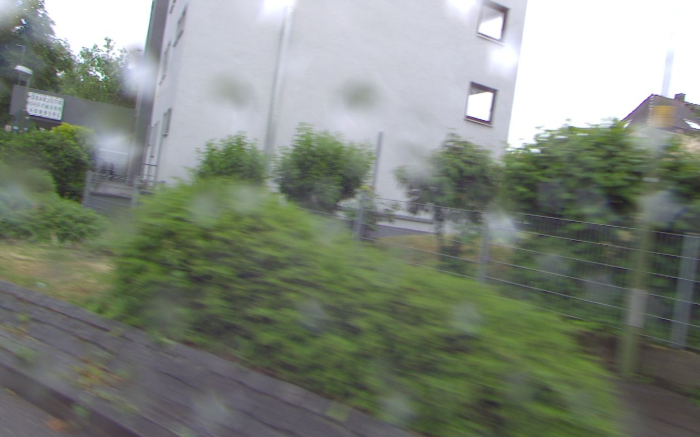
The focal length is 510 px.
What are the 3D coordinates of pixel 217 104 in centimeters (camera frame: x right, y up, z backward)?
(-342, 287, -1336)

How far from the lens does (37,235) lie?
23.8ft

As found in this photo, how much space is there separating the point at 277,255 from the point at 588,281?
4.06 meters

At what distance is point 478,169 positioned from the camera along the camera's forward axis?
7147 millimetres

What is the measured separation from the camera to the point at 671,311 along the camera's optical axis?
5.04m

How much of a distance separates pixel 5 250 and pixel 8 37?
41.8 meters

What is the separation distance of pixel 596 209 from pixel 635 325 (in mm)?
1374

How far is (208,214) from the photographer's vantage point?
4.00 metres

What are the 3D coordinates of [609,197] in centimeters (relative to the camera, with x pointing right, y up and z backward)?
(294, 23, -559)

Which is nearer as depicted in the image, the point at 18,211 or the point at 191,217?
the point at 191,217

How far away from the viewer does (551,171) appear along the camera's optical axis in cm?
635

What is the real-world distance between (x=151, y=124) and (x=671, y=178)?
69.5ft

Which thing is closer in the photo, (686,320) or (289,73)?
(686,320)

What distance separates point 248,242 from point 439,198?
162 inches

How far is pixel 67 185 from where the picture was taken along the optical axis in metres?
18.8

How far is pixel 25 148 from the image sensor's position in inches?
607

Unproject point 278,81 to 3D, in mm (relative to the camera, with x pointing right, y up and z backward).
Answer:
(-1927, 3605, -13872)

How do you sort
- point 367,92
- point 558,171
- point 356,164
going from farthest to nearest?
point 367,92 > point 356,164 > point 558,171

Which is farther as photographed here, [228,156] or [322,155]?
[228,156]

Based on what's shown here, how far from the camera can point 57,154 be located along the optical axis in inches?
624

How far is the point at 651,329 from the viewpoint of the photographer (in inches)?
196

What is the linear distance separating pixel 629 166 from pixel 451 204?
2484mm

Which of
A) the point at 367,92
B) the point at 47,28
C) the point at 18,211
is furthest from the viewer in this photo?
the point at 47,28
